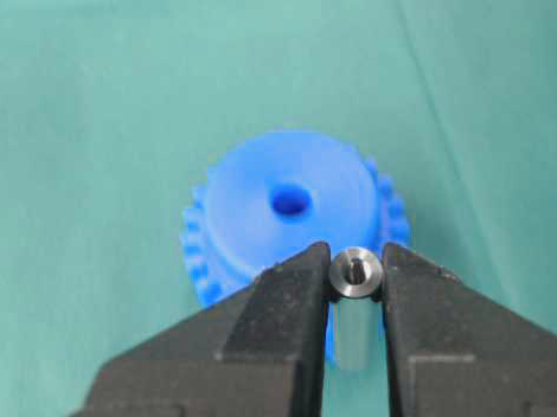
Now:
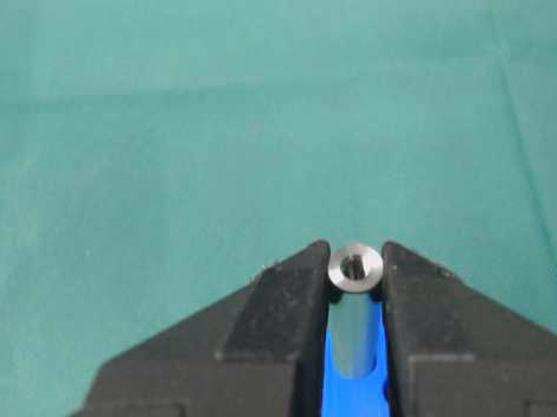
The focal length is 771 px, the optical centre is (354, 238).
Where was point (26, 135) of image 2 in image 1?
out of view
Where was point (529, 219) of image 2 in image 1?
[415, 88]
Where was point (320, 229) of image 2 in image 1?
[226, 106]
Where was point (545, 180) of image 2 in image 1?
[430, 57]
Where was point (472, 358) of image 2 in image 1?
on the gripper
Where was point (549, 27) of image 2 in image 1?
out of view
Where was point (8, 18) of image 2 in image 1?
out of view
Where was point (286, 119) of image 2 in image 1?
[193, 19]
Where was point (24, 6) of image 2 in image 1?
out of view
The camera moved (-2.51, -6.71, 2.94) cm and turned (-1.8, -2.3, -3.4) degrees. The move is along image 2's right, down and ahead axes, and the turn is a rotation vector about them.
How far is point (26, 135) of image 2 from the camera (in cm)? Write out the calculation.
Same point in image 1: out of view, so can't triangulate
Estimated depth ~ 33.1 cm
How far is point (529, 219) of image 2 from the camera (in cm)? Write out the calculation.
Same point in image 1: (415, 88)
Lens distortion: small
Corrected for the turn = (415, 88) rotated by (1.8, 2.3, 3.4) degrees = (456, 67)
Shift in y = 67 - 219 = -152 px
Pixels from centre = 67 - 238 = -171 px
Depth = (focal length * move down - pixels from centre * move ahead) / shift = (771 * (-6.71) - (-171) * 2.94) / (-152) = (-5173.41 - (-502.74)) / (-152) = -4670.67 / (-152) = 30.7 cm
